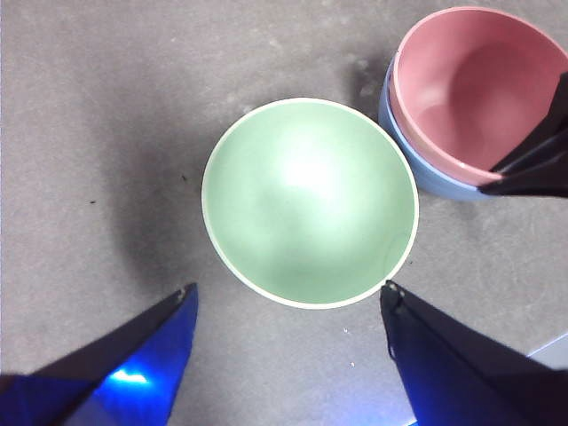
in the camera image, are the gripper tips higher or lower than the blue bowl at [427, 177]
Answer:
lower
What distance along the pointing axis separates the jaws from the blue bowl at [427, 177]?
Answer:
about 188 mm
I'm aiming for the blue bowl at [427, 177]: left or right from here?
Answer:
right
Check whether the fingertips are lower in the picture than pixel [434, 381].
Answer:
no
